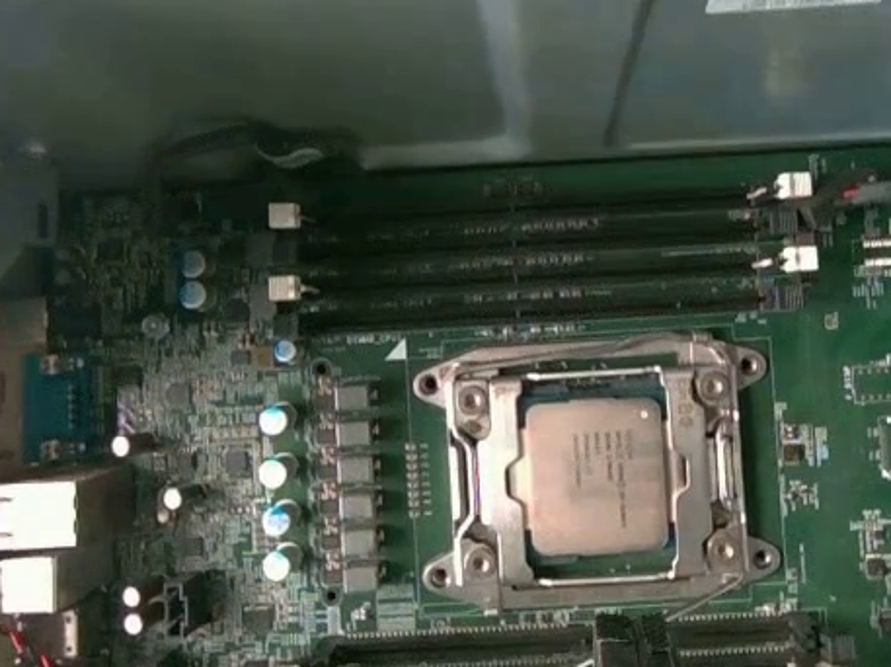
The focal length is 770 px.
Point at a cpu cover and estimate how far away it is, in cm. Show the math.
Location: (470, 474)
Edge pixels: (452, 480), (742, 465)
Span in pixels = √((742 - 452)² + (480 - 465)²) = 290 px
Real span ≈ 8.3 cm
Depth = focal length · real span / span in pixels = 770 · 8.3 / 290 = 22.0 cm
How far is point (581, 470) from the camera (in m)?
0.217
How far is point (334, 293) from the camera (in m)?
0.227
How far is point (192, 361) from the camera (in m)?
0.229
